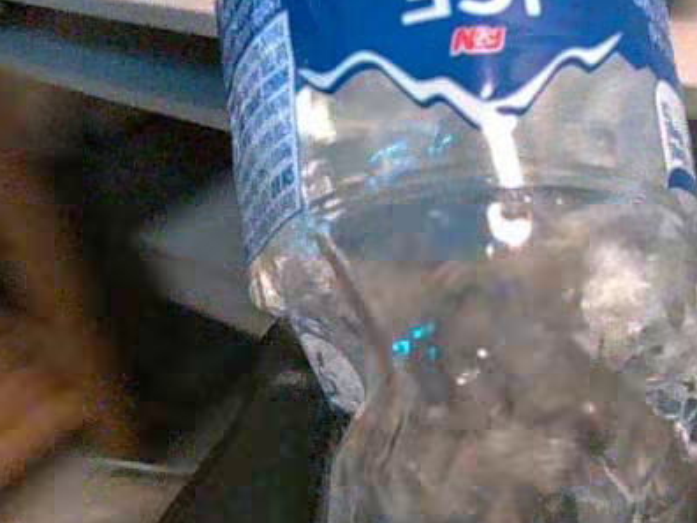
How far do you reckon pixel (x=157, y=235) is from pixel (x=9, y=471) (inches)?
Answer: 14.6 in
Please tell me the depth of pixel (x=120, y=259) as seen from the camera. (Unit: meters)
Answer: 0.891 m
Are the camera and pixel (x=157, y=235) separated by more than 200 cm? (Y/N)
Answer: N
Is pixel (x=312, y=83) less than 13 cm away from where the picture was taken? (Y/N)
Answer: Y
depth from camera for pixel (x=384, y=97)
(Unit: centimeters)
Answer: 6.5 cm
